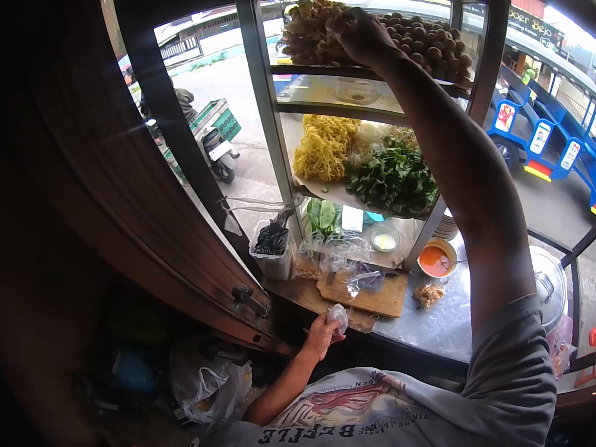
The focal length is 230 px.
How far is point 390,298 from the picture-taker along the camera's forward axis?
63.7 centimetres

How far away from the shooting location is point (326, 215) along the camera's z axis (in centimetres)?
77.0

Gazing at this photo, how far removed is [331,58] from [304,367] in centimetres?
64.5

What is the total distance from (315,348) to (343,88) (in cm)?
56.7

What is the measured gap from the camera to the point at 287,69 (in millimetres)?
349

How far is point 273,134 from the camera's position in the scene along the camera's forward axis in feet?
1.434

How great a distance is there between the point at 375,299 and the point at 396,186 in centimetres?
35.5

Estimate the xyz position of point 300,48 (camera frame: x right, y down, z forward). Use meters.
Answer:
(-0.004, -0.358, 0.370)

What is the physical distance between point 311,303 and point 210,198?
0.440 meters

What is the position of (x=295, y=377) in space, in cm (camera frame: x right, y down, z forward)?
(-1.3, 34.7, 43.3)

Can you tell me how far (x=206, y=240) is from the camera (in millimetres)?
410

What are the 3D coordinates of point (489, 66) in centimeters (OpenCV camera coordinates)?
(25.1, -21.1, 16.7)

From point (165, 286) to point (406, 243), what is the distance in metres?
0.724

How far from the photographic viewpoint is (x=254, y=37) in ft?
0.894

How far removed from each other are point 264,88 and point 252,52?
0.248 ft

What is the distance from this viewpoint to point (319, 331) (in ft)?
1.606

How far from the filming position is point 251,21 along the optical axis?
0.824 ft

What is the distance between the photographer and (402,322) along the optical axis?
1.985ft
